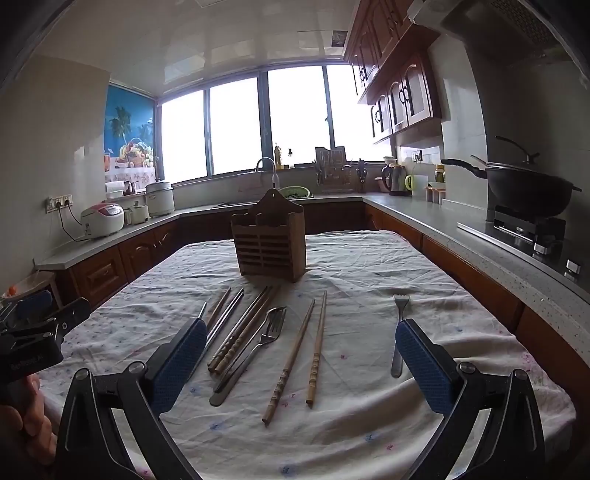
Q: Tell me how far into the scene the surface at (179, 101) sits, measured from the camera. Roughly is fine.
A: 2.0 metres
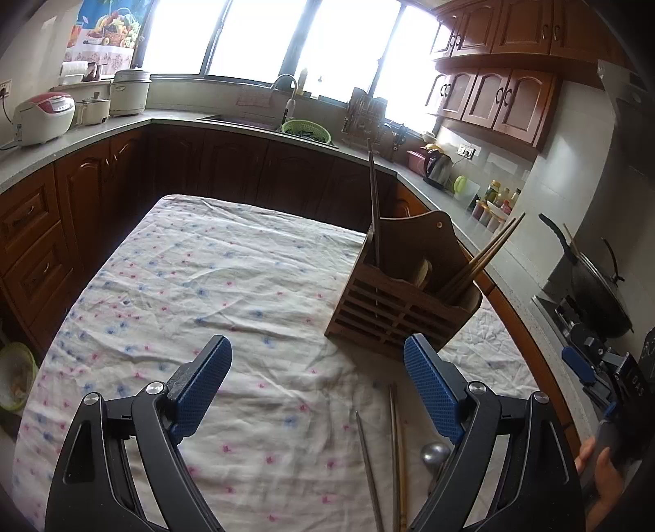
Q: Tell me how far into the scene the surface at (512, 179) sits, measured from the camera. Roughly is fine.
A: 1.0 metres
